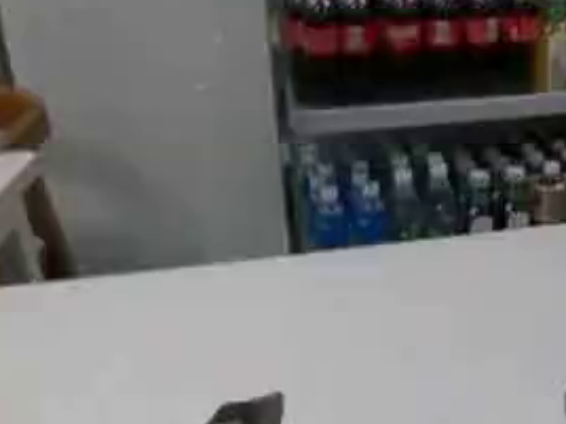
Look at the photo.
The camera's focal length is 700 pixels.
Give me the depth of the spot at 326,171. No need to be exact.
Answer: 1.4 meters
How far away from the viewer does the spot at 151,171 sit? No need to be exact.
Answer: 1.9 meters
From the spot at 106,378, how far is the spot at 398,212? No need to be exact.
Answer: 0.9 meters
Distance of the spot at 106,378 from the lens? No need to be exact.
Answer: 0.4 meters
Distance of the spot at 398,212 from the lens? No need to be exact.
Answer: 1.3 meters
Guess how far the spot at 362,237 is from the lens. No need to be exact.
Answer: 1.3 meters
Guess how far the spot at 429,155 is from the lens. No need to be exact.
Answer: 1.4 meters
